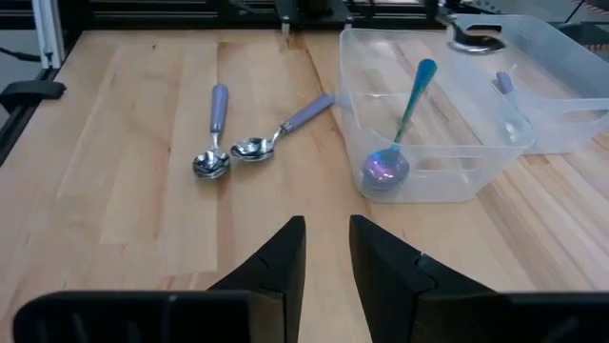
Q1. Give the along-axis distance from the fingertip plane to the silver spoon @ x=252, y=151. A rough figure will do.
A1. 0.20 m

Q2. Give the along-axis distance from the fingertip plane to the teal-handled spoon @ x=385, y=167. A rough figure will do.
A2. 0.15 m

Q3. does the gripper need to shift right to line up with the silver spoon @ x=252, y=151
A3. Nope

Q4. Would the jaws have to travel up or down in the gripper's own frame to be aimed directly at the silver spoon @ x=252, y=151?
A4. Down

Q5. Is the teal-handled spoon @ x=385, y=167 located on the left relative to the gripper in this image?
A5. Nope

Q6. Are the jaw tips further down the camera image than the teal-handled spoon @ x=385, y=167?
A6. Yep

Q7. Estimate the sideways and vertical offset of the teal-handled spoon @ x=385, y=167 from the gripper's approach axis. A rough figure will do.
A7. Right: 0.06 m; down: 0.03 m

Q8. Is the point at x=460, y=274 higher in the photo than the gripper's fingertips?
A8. Nope

